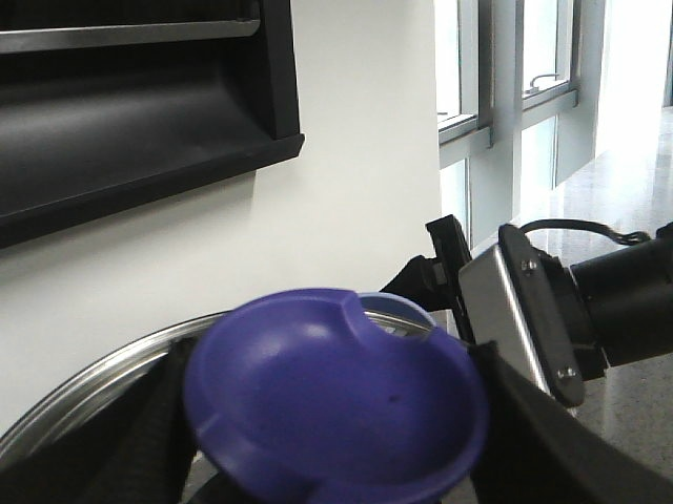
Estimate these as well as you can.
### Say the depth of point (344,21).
63.2 centimeters.

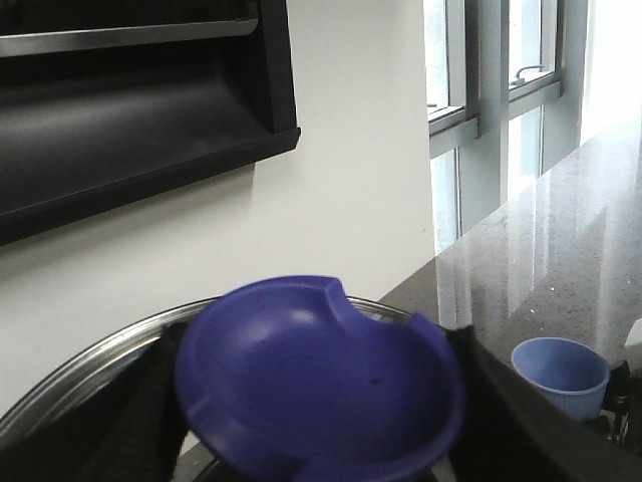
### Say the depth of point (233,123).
48.7 centimeters.

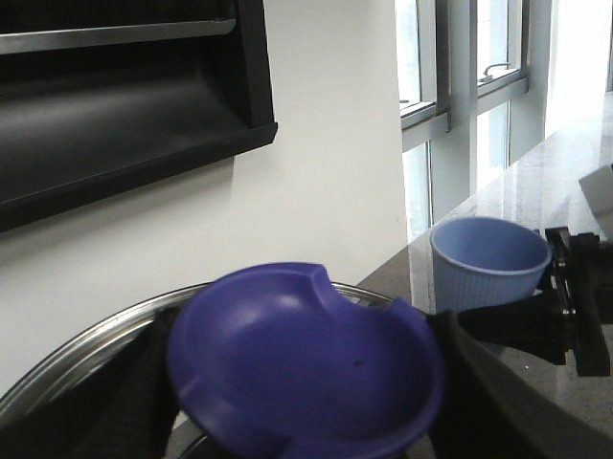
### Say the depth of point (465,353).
8.8 centimeters.

